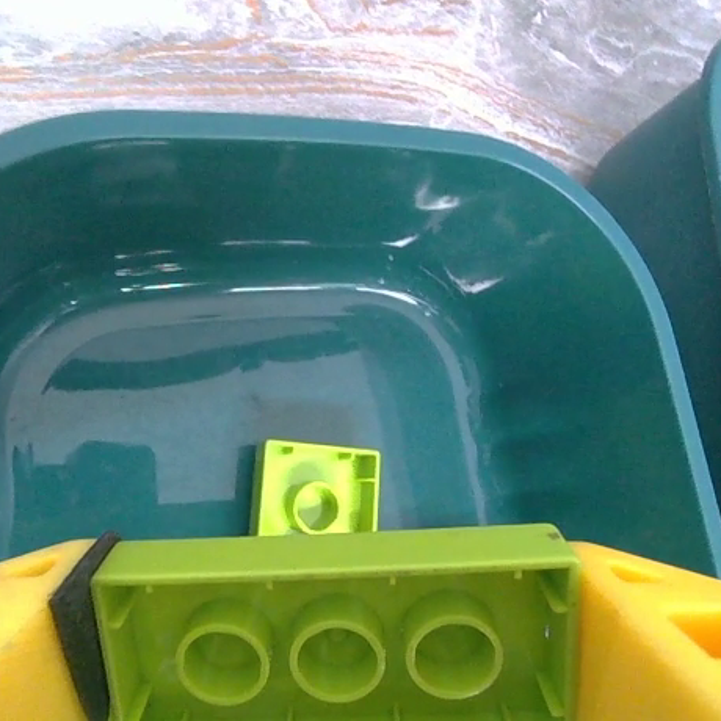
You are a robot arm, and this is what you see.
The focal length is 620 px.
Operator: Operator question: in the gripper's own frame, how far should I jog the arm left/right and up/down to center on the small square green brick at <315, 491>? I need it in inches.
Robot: Aligning the claw with the small square green brick at <315, 491> in the gripper's frame takes 0.1 inches left and 1.1 inches down.
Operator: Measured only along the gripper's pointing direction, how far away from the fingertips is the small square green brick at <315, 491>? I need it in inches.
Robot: Approximately 2.2 inches.
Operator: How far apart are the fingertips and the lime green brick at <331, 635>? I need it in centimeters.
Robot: The lime green brick at <331, 635> is 1.5 centimeters away.
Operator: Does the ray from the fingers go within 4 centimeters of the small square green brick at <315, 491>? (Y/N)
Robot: Y
